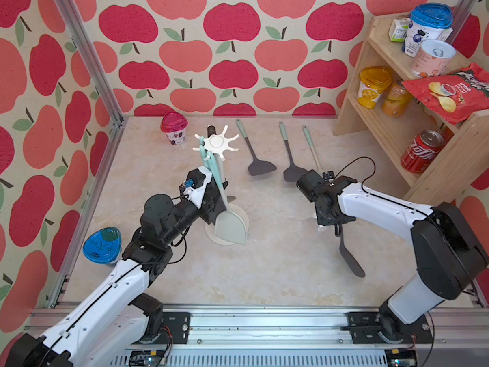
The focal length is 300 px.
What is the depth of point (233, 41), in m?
1.024
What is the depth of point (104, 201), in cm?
99.9
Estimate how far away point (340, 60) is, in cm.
108.7
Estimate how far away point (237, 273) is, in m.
0.846
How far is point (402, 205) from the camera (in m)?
0.537
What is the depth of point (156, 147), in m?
1.145
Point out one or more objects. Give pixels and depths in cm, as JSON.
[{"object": "red cola can", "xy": [420, 153], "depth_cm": 73.9}, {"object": "yellow mango cup", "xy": [374, 79], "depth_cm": 90.9}, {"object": "pink lid yogurt cup", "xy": [173, 124], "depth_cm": 107.2}, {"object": "blue lid yogurt tub", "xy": [427, 22], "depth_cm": 70.6}, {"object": "blue plastic bowl", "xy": [103, 245], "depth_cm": 79.2}, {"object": "red chips bag", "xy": [452, 98], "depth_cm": 63.4}]
